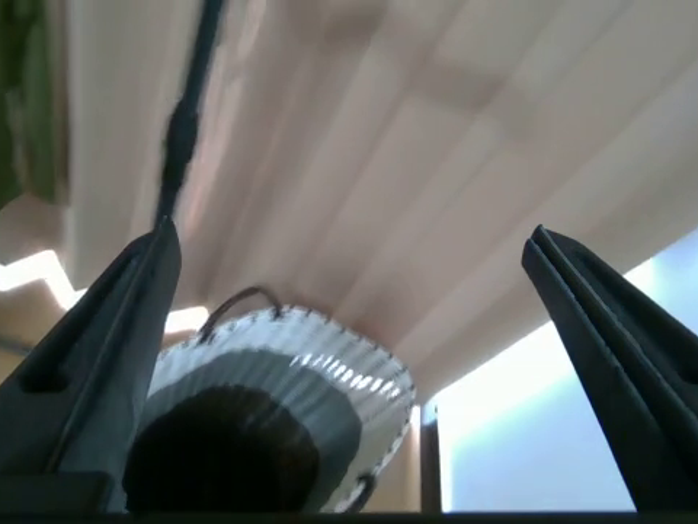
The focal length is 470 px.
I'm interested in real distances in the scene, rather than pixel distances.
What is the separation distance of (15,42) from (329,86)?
1.398 ft

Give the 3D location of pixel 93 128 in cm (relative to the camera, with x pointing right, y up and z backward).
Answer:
(-42.7, 22.3, -77.0)

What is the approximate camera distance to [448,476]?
43.08 inches

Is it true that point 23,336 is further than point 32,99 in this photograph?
Yes

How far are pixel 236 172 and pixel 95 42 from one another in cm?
29.9

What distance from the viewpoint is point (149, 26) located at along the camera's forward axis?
24.75 inches

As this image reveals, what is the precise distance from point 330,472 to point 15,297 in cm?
76.4

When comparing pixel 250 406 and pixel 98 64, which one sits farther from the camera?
pixel 250 406

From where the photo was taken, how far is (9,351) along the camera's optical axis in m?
0.925

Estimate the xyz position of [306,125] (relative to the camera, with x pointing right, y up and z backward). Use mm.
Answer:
(-68, 218, -760)

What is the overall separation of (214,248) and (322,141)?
39.2cm

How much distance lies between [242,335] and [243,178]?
0.290 m

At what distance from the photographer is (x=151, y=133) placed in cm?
77.5

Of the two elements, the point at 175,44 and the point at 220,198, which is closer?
the point at 175,44

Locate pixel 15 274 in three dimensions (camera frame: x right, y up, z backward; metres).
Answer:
(-0.738, -0.028, -1.004)

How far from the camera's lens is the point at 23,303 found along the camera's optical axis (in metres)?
0.983

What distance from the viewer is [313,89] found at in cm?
70.7

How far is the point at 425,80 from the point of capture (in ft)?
2.259

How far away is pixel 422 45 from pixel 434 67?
3.7 cm

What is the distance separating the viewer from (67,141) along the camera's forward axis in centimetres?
77.6

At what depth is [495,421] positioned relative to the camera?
1.048 m
